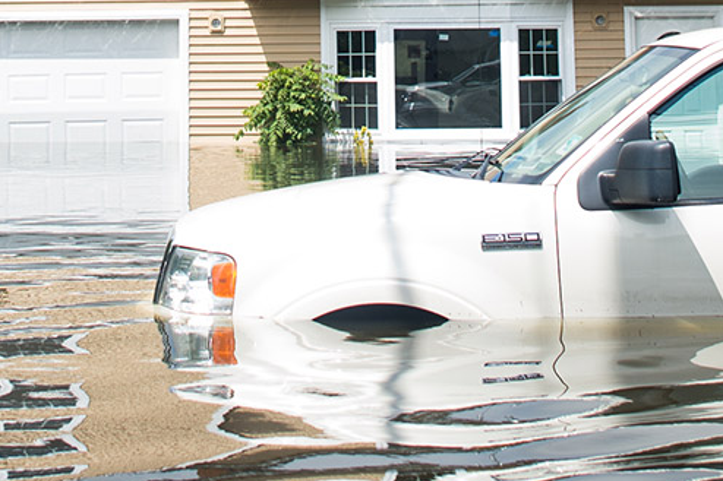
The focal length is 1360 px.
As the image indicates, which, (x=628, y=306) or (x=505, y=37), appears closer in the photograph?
(x=628, y=306)

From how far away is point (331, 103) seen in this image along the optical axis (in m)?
18.8

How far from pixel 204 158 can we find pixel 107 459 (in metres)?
13.7

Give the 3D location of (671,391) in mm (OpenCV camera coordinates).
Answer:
(1077, 529, 4719)

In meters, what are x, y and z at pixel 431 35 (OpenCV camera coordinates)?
(0.95, -2.84, 18.82)

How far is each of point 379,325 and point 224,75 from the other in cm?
1445

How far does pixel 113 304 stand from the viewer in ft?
23.9

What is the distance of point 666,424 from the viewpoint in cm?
437

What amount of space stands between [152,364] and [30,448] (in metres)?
1.12

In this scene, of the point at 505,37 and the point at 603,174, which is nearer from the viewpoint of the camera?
the point at 603,174

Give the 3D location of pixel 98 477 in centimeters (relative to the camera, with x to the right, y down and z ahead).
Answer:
(-75, 68, 419)

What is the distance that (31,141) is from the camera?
19.4 meters

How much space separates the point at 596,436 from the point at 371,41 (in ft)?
49.8

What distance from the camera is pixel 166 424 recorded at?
471 centimetres

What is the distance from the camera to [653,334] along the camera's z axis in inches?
198

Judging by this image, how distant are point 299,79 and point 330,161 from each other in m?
1.59

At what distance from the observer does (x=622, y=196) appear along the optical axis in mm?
4842

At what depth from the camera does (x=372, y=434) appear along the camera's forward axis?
14.5 ft

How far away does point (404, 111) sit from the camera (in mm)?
18930

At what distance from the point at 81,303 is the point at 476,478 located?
3.88 metres
